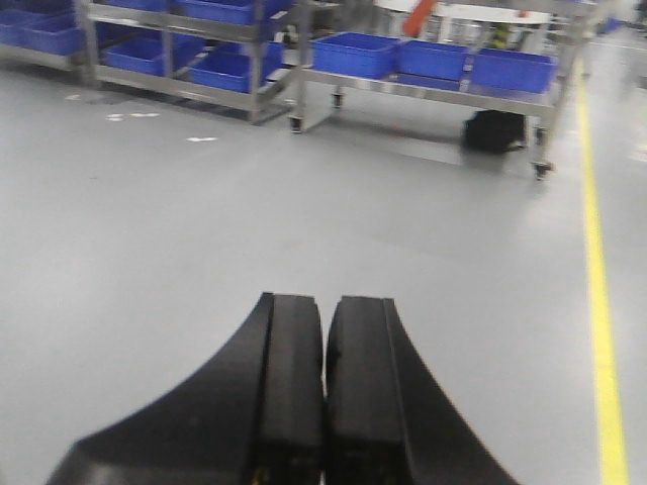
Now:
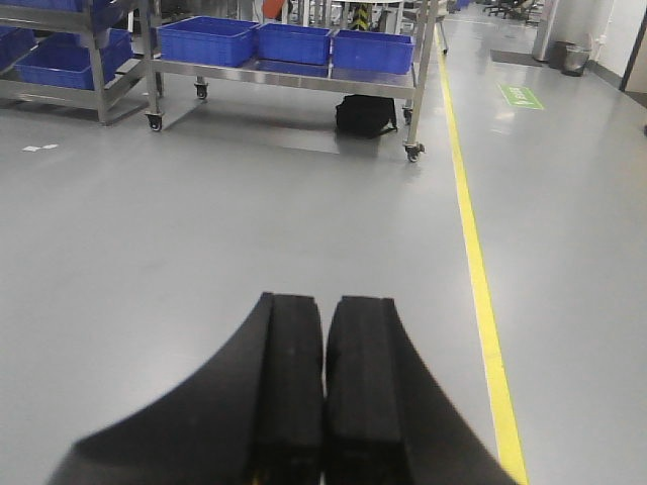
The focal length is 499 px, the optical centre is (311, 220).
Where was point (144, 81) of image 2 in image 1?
[291, 88]
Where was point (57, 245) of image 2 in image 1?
[209, 216]
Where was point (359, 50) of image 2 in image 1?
[496, 67]
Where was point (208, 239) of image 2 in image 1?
[333, 227]
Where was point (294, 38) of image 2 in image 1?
[432, 55]
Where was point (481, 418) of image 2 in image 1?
[580, 419]
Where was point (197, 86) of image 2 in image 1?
[334, 96]
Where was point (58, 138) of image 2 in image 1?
[215, 133]
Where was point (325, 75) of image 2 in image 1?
[456, 89]
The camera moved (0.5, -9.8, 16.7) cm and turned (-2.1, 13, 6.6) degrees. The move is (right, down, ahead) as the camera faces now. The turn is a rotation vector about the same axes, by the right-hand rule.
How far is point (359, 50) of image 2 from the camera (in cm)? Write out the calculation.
In image 1: (496, 67)
Lens distortion: small
With the camera's turn undone = (496, 67) rotated by (2.1, -13, -6.6) degrees = (358, 42)
Parallax in y = 42 - 50 = -8 px, too small to triangulate
Estimated depth ≈ 276.3 cm
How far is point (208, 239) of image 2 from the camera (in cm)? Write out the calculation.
In image 1: (333, 227)
Lens distortion: small
With the camera's turn undone = (333, 227) rotated by (2.1, -13, -6.6) degrees = (219, 213)
Parallax in y = 213 - 239 = -26 px
Pixels from centre = 213 - 220 = -7 px
Depth = (focal length * move down - pixels from centre * move ahead) / parallax = (499 * (-9.8) - (-7) * 16.7) / (-26) = (-4890.2 - (-116.9)) / (-26) = -4773.3 / (-26) = 183.6 cm
